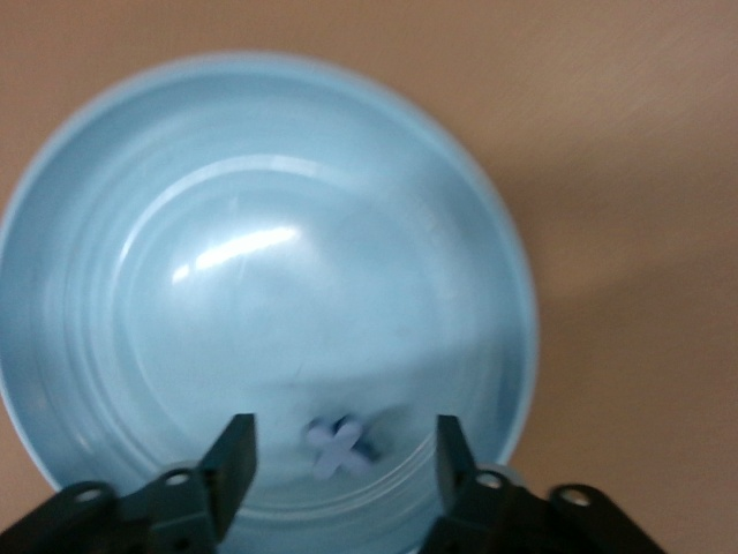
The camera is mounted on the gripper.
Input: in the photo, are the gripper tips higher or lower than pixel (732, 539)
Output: higher
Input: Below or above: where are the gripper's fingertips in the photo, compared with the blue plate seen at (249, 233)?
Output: below
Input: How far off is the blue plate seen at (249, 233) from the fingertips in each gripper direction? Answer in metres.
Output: 0.038 left, 0.080 up and 0.019 forward
